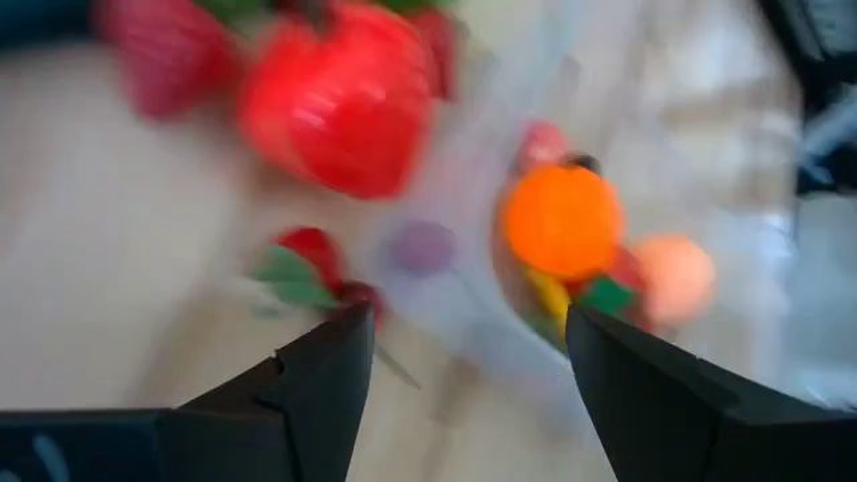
Prompt: To shift a zoomed-in viewing window from the orange ball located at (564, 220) over to the strawberry located at (168, 38), would the window move right or left?
Response: left

Prompt: Two claims: the orange ball is to the left of the strawberry located at (168, 38), or the orange ball is to the right of the strawberry located at (168, 38), from the camera's view. Which direction appears in the false claim: left or right?
Response: left

Prompt: Which direction should the strawberry located at (168, 38) be pushed, toward the camera or away from the camera, so it ends up the same distance from the lens as the orange ball?
Response: away from the camera

Prompt: If the photo is revealed on screen with an upward wipe, which of the orange ball or the strawberry located at (168, 38) shows up first?
Response: the orange ball

Prompt: Suppose the picture is drawn on a screen starting at its top row. Which shows up first, the strawberry located at (168, 38) or the orange ball?
Response: the strawberry

